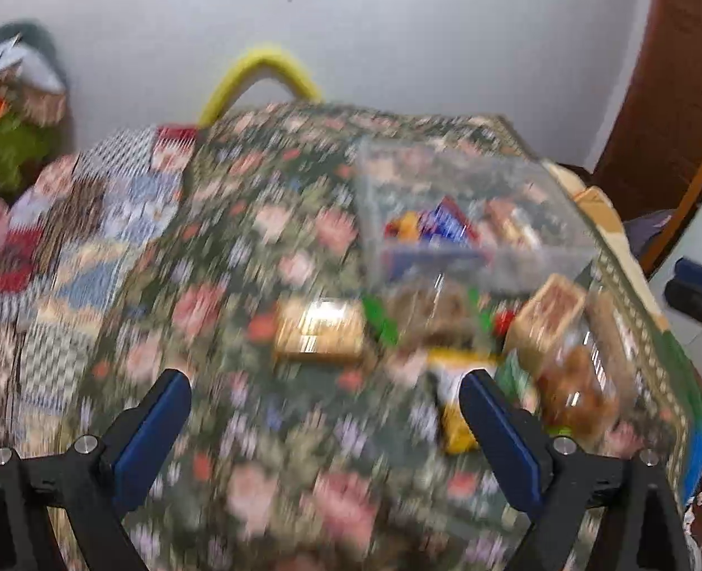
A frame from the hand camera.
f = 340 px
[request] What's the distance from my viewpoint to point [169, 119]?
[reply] 119.2 centimetres
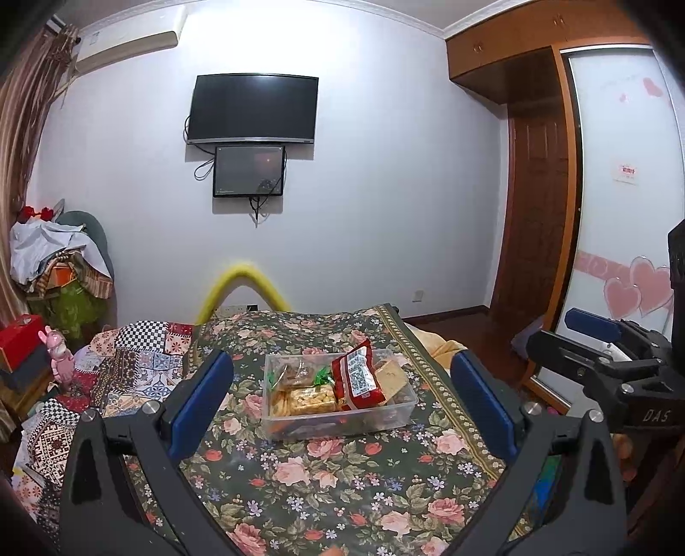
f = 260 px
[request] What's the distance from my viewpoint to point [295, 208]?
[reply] 148.8 centimetres
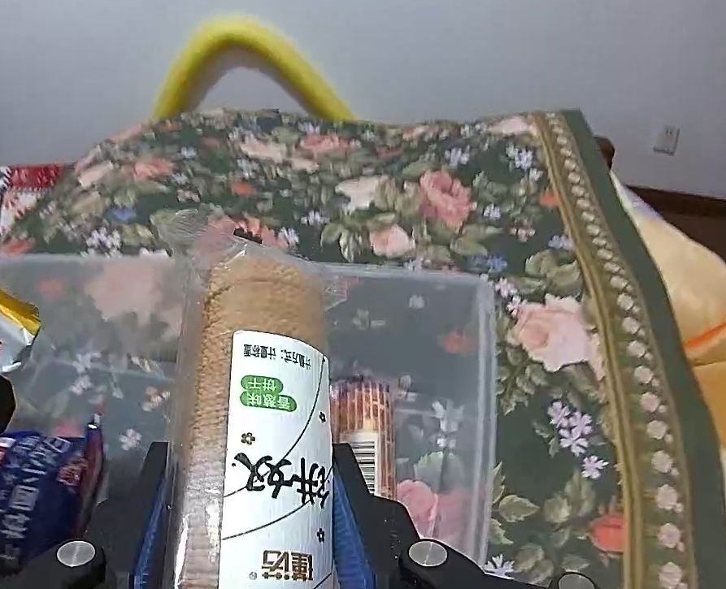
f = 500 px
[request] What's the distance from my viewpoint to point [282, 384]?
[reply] 10.7 centimetres
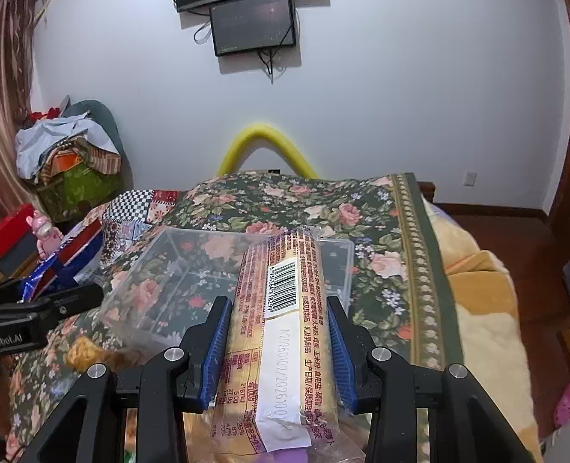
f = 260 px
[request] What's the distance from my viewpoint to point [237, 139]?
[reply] 134.3 centimetres
